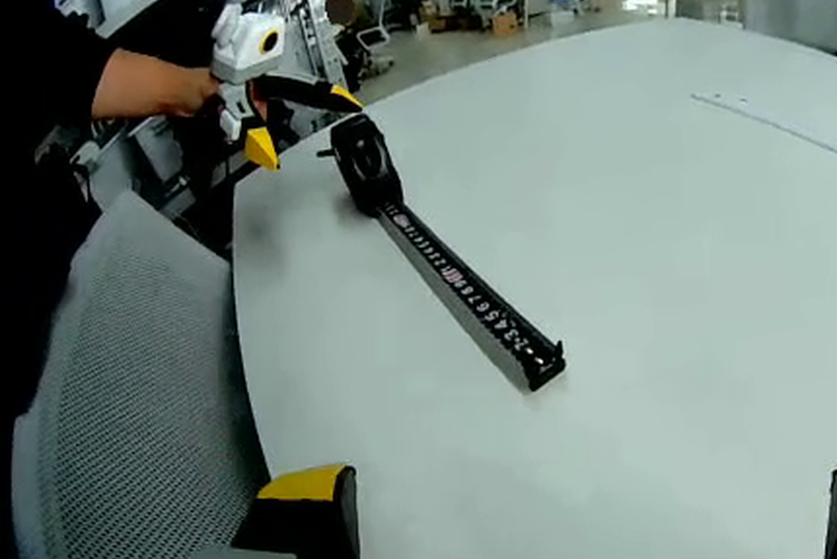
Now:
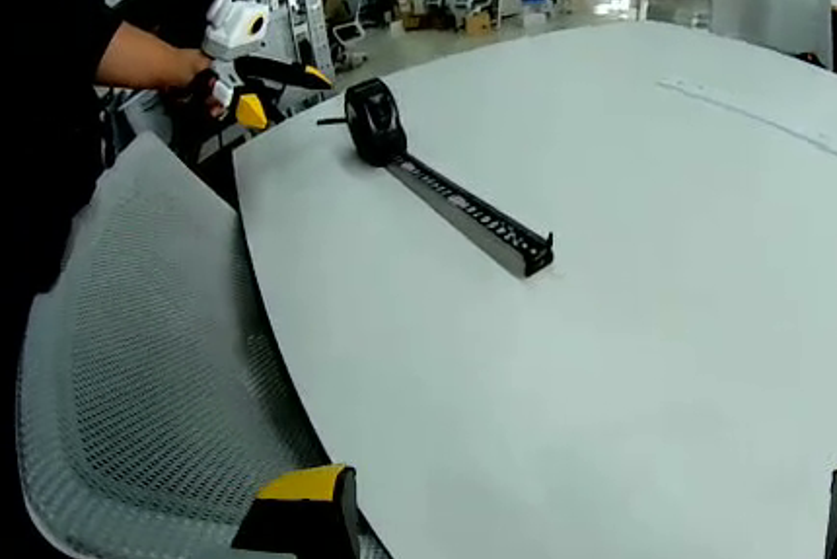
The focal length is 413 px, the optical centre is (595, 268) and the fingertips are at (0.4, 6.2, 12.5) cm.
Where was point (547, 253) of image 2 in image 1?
[556, 357]
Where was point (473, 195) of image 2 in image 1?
[470, 269]
